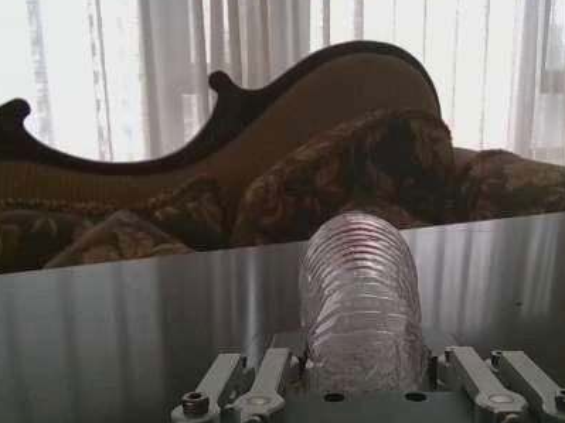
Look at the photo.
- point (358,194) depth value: 5.2 ft
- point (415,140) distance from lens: 5.3 ft
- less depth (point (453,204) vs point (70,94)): point (453,204)
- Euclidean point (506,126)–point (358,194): 5.2 ft
